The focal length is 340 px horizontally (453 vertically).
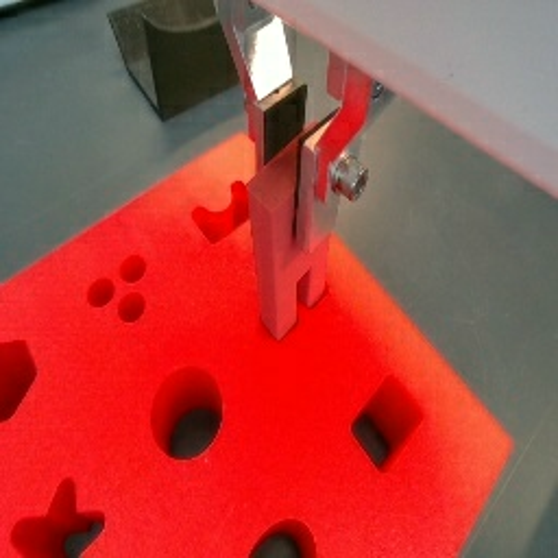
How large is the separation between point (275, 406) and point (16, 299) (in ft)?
0.497

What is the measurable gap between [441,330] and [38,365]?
10.45 inches

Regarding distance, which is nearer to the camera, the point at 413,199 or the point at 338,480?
the point at 338,480

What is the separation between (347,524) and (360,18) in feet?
0.496

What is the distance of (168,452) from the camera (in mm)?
199

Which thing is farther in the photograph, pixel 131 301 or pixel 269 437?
pixel 131 301

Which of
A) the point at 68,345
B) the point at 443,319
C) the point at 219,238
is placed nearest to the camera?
the point at 68,345

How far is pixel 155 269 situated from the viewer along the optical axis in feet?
0.672

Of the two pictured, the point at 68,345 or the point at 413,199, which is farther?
the point at 413,199

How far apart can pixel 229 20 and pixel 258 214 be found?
0.048 metres

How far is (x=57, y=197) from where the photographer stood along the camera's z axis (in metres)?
0.287

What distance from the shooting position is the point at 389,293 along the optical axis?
0.272m

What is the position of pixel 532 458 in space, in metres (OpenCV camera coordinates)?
(0.173, 0.088, 0.224)

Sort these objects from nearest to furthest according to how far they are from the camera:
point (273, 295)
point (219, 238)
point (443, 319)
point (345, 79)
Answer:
point (345, 79), point (273, 295), point (219, 238), point (443, 319)

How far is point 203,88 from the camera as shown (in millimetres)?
344

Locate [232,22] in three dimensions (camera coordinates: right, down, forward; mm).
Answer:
(-12, -59, 103)

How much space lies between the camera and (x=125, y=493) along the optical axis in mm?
153

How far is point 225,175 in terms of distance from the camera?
24.2cm

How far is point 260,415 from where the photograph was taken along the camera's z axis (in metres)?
0.173

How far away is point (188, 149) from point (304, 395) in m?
0.222

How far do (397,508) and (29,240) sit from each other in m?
0.292

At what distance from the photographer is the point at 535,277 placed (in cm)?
28.9

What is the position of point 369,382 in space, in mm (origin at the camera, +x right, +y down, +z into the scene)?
(52, 41, 185)
